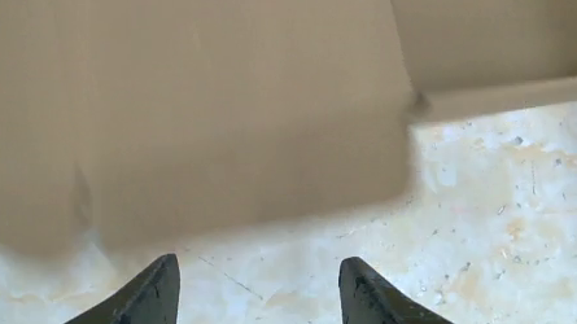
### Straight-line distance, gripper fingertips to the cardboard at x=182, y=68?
Approx. 19 cm.

